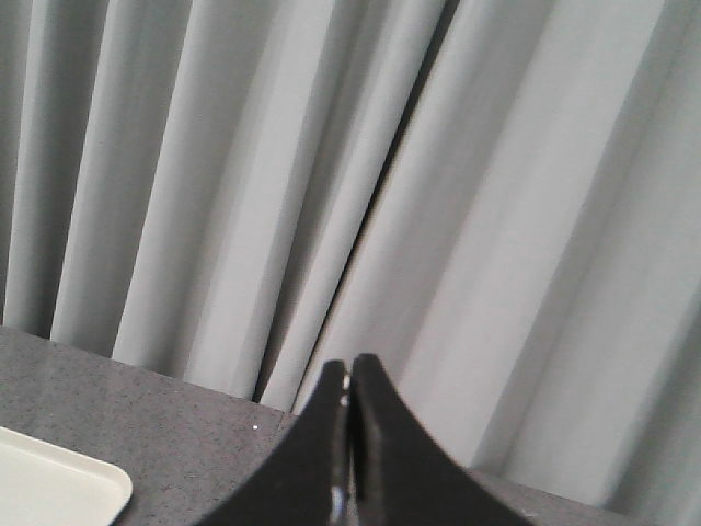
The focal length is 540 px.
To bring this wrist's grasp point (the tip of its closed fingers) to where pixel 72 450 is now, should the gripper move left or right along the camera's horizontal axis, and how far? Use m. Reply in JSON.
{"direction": "left", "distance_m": 0.264}

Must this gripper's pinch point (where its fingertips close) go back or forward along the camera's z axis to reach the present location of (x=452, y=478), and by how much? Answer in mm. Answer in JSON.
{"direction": "back", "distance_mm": 48}

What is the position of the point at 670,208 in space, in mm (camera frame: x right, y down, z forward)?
(365, -47, 613)

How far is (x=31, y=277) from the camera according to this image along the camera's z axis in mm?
693

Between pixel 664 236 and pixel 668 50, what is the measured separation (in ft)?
0.657

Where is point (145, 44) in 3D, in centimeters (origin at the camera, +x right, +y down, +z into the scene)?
(-23.4, -23.9, 63.1)

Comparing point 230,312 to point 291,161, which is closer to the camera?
point 291,161

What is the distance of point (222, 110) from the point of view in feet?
2.081

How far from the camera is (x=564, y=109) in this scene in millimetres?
590

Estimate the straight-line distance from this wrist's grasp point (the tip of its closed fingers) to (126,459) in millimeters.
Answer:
494

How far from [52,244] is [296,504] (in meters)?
0.737

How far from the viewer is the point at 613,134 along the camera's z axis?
0.574 m

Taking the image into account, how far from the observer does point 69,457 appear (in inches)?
19.36

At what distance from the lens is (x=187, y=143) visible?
625mm

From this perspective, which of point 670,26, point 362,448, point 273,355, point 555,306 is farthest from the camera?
point 273,355

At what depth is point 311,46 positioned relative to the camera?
57.5 centimetres

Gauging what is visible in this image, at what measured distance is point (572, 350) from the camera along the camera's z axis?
2.233ft

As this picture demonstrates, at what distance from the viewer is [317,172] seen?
642 millimetres

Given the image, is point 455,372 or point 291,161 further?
point 455,372

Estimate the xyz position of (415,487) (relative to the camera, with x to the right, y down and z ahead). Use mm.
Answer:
(8, 29, 67)

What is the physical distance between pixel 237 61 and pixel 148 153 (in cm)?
16.1

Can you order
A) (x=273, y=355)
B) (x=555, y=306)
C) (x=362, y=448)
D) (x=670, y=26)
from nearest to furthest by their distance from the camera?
(x=362, y=448), (x=670, y=26), (x=555, y=306), (x=273, y=355)

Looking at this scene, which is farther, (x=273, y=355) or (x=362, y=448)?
(x=273, y=355)

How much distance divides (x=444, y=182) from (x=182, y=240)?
0.325m

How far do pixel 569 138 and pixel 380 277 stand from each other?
0.845ft

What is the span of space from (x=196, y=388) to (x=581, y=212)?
19.71 inches

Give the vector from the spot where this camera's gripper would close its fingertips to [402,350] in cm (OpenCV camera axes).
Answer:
(6.9, 9.8, 58.7)
